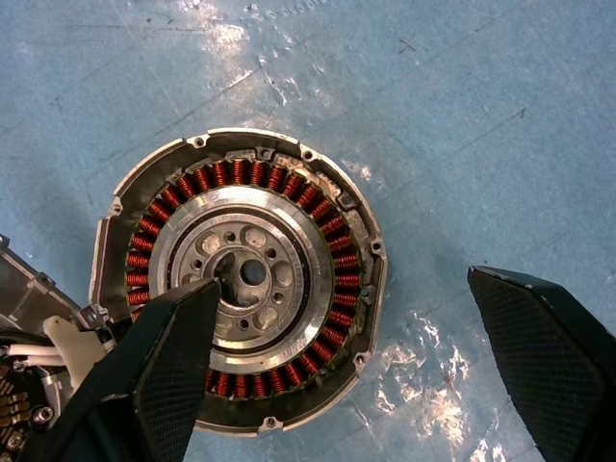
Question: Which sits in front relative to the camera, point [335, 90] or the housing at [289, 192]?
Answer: Looking at point [335, 90] and the housing at [289, 192], what sits nearer the lens is the housing at [289, 192].

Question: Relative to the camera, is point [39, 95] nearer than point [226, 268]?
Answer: no

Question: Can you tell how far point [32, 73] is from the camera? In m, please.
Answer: From the lens, point [32, 73] is about 0.152 m away.

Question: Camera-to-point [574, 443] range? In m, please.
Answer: From where the picture was taken, point [574, 443] is about 0.063 m away.

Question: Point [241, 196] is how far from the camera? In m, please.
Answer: Looking through the camera, point [241, 196] is about 0.116 m away.

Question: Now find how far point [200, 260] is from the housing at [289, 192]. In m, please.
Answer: The actual distance between the housing at [289, 192] and point [200, 260] is close to 0.035 m.

